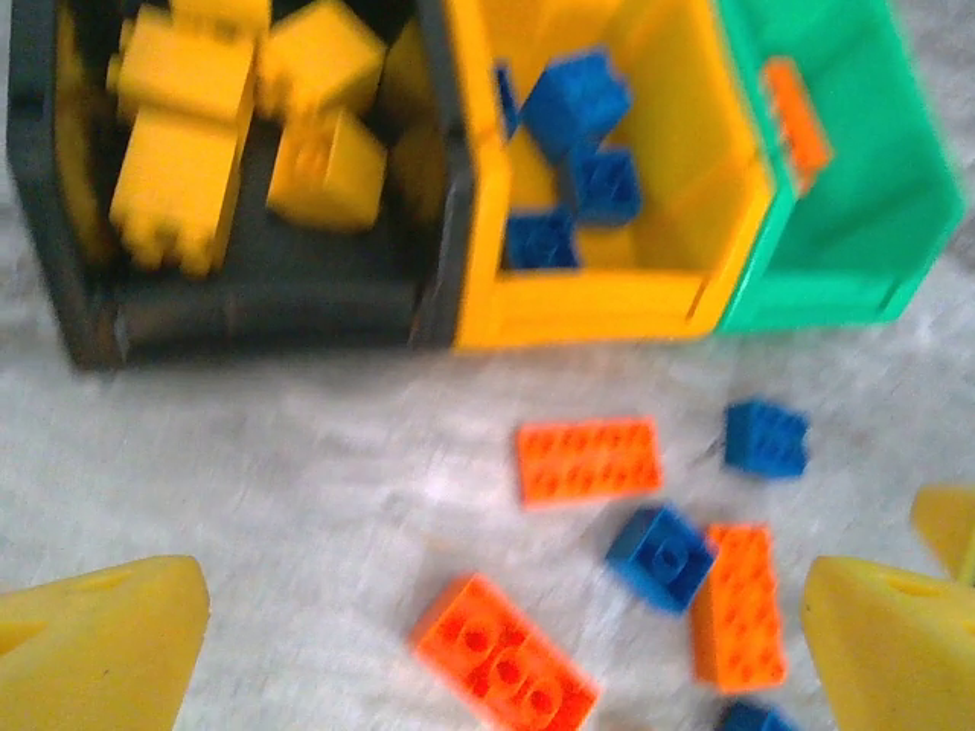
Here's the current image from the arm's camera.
**For the fingers to point straight at the orange brick, how much horizontal and vertical travel is needed? Reply in plain English.**
Roughly 1 millimeter to the right and 107 millimeters down.

**How far in front of the tool tip does the orange brick sit along the gripper's pointing direction, ignoring sideways offset? Reply in plain English.**
About 73 millimeters.

